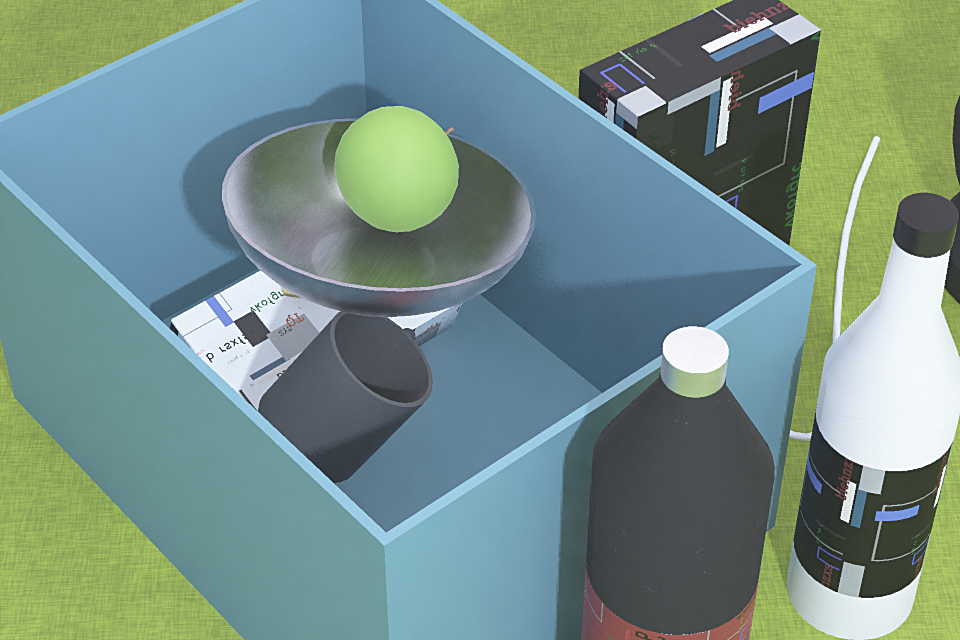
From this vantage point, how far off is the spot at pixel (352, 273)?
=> Approx. 1.21 m
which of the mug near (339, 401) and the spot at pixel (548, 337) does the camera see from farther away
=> The spot at pixel (548, 337)
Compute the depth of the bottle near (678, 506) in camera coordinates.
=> Approx. 0.94 m
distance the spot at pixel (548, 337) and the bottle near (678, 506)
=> Approx. 0.42 m
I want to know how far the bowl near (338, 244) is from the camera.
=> Approx. 1.23 m
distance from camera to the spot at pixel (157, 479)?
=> Approx. 1.17 m
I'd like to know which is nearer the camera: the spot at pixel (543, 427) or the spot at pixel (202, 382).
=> The spot at pixel (202, 382)
